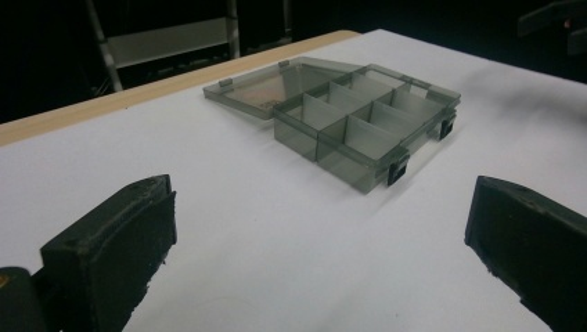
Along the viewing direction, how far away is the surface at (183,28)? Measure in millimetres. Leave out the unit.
1706
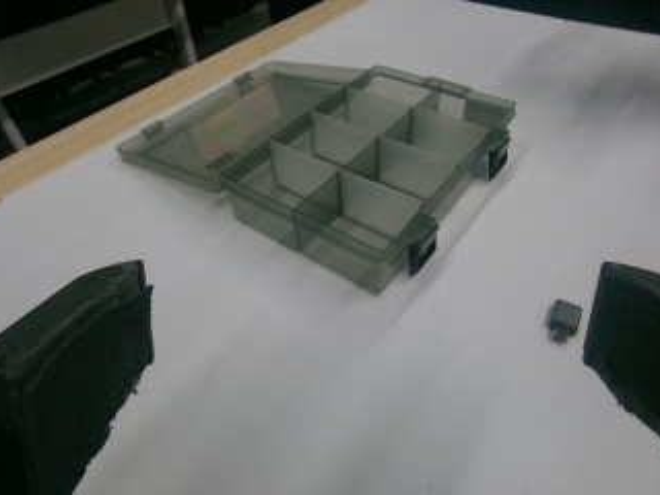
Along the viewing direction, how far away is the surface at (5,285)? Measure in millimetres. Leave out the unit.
303
